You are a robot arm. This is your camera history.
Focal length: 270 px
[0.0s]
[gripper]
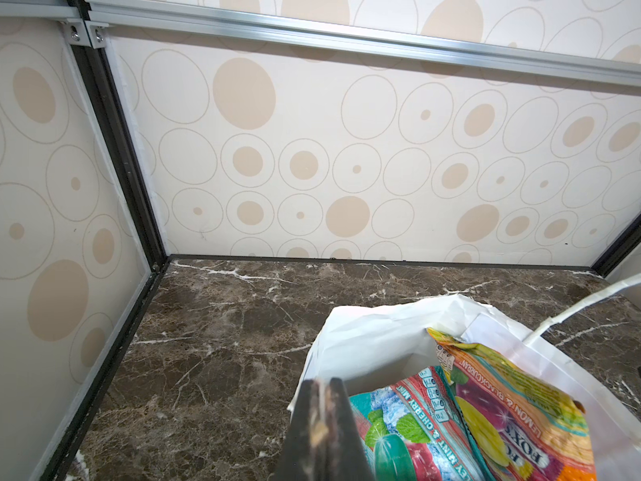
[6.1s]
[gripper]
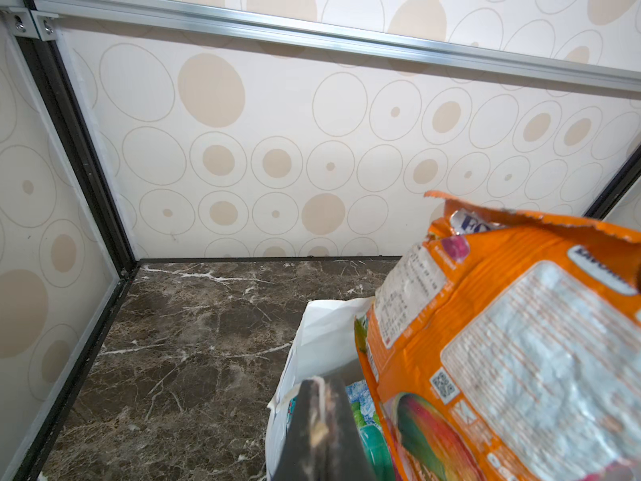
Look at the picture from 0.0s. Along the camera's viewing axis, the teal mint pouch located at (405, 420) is 22.5 cm out.
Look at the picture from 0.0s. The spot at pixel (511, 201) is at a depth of 64.5 cm.
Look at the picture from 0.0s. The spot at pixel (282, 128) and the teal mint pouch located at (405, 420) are 45.9 cm apart.
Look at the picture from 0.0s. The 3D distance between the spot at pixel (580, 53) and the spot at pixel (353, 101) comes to 39.9 cm.
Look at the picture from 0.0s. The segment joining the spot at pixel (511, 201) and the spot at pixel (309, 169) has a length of 49.4 cm.
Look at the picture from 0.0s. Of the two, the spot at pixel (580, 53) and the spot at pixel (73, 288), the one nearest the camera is the spot at pixel (73, 288).
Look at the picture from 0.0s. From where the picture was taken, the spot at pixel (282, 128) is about 50.3 cm away.
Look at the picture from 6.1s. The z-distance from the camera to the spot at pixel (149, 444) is 34.5 cm.
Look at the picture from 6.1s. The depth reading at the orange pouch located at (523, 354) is 10.3 cm.
